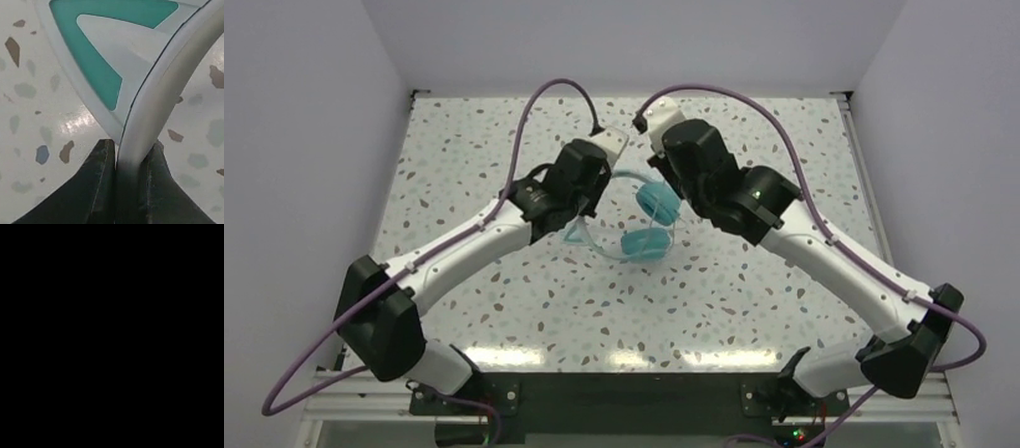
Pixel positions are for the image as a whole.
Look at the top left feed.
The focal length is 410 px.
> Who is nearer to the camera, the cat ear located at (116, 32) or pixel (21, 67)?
cat ear located at (116, 32)
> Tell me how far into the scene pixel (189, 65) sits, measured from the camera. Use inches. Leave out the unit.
4.6
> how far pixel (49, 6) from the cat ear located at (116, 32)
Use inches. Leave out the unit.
0.8
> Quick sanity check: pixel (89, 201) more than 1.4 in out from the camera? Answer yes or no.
Yes.
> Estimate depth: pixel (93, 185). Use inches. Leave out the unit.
3.9
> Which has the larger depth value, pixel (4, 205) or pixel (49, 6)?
pixel (4, 205)
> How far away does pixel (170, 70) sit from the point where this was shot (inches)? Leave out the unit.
4.5
